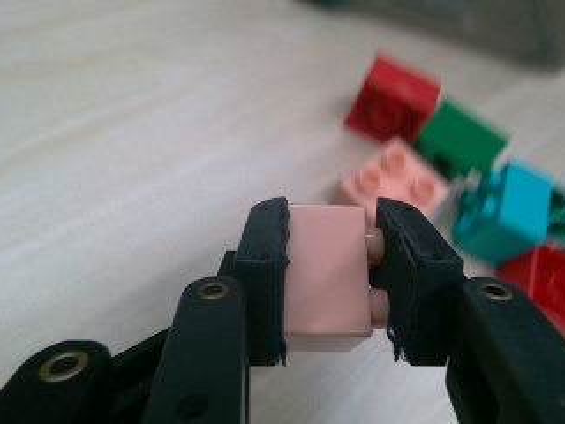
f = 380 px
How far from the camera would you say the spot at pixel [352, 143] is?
7.1 inches
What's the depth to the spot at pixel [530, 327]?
2.3 inches
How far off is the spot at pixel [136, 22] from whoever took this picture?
7.5 inches
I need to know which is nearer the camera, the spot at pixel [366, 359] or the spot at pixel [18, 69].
the spot at pixel [366, 359]
